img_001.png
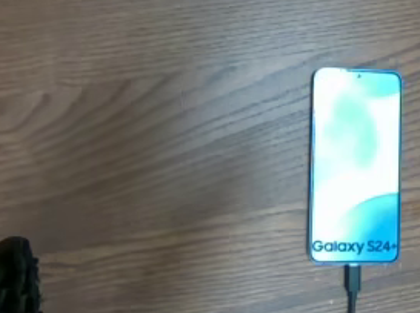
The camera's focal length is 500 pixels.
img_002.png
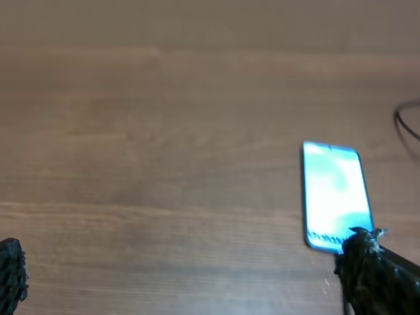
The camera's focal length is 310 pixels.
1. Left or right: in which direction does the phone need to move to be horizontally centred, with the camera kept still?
Left.
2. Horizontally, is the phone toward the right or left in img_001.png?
Right.
